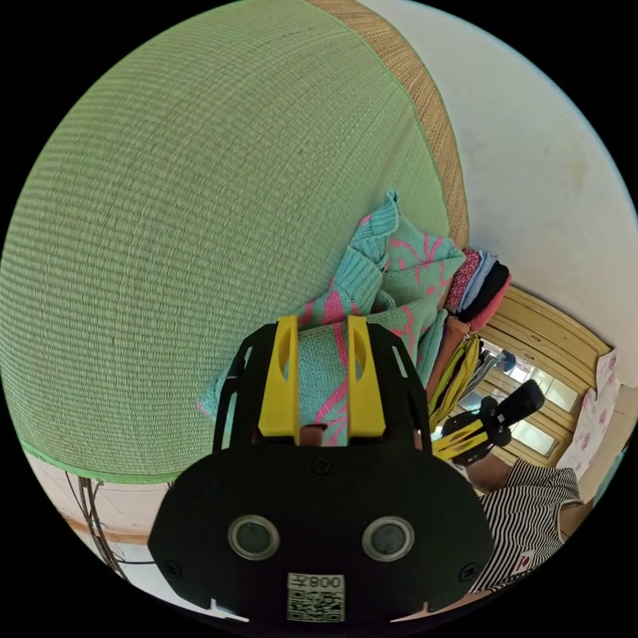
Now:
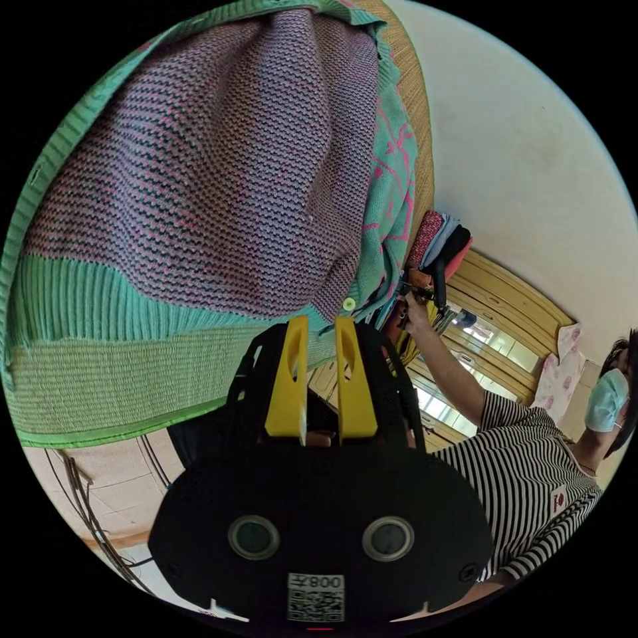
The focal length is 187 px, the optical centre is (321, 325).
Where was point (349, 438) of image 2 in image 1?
on the gripper
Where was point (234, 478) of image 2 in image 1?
on the gripper
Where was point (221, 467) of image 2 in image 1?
on the gripper
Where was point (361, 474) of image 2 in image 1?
on the gripper
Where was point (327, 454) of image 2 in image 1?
on the gripper
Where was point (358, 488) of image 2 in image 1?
on the gripper
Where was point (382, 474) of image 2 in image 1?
on the gripper
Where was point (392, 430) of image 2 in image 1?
on the gripper
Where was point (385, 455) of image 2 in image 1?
on the gripper
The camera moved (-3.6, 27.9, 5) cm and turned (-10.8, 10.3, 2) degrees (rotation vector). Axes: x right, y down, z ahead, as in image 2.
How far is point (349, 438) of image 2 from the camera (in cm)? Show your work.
In image 1: it moves with the camera, so can't triangulate
Depth: about 6.2 cm
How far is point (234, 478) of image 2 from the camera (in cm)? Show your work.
In image 1: it moves with the camera, so can't triangulate
Depth: about 4.2 cm
